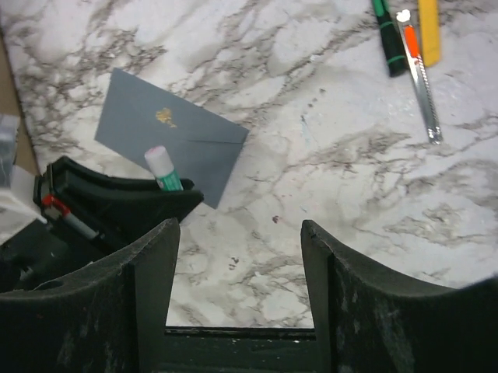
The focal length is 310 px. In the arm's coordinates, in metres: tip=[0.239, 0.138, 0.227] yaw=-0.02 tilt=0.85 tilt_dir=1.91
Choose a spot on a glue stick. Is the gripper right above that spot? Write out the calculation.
Glue stick: pixel (158, 159)
Spot straight below the gripper: (316, 189)
Offset right in the image: about -0.114 m
Offset up in the image: about 0.036 m
Image right, in the arm's axes = (cos(yaw), sin(yaw)) = (cos(-0.02), sin(-0.02)) = (1.000, -0.020)
Image up, in the arm's axes = (-sin(yaw), cos(yaw)) = (0.020, 1.000)
Move = offset right * image right + offset up * image up = -0.114 * (1.000, -0.020) + 0.036 * (0.020, 1.000) = (-0.113, 0.038) m
New position = tip + move = (0.239, 0.138) + (-0.113, 0.038) = (0.126, 0.176) m
Distance to move = sqrt((-0.113)^2 + 0.038^2) = 0.119 m
Lined up (within 0.02 m)? 0.119 >= 0.02, so no
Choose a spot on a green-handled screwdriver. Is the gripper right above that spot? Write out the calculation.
Green-handled screwdriver: pixel (393, 47)
Spot straight below the gripper: (316, 189)
Offset right in the image: about 0.076 m
Offset up in the image: about 0.141 m
Image right, in the arm's axes = (cos(yaw), sin(yaw)) = (cos(-0.02), sin(-0.02)) = (1.000, -0.020)
Image up, in the arm's axes = (-sin(yaw), cos(yaw)) = (0.020, 1.000)
Move = offset right * image right + offset up * image up = 0.076 * (1.000, -0.020) + 0.141 * (0.020, 1.000) = (0.079, 0.139) m
New position = tip + move = (0.239, 0.138) + (0.079, 0.139) = (0.318, 0.277) m
Distance to move = sqrt(0.079^2 + 0.139^2) = 0.160 m
Lined up (within 0.02 m)? 0.160 >= 0.02, so no
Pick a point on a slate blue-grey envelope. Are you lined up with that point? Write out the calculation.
Slate blue-grey envelope: pixel (144, 116)
Spot straight below the gripper: (316, 189)
Offset right in the image: about -0.232 m
Offset up in the image: about 0.095 m
Image right, in the arm's axes = (cos(yaw), sin(yaw)) = (cos(-0.02), sin(-0.02)) = (1.000, -0.020)
Image up, in the arm's axes = (-sin(yaw), cos(yaw)) = (0.020, 1.000)
Move = offset right * image right + offset up * image up = -0.232 * (1.000, -0.020) + 0.095 * (0.020, 1.000) = (-0.230, 0.100) m
New position = tip + move = (0.239, 0.138) + (-0.230, 0.100) = (0.009, 0.238) m
Distance to move = sqrt((-0.230)^2 + 0.100^2) = 0.251 m
Lined up (within 0.02 m)? 0.251 >= 0.02, so no
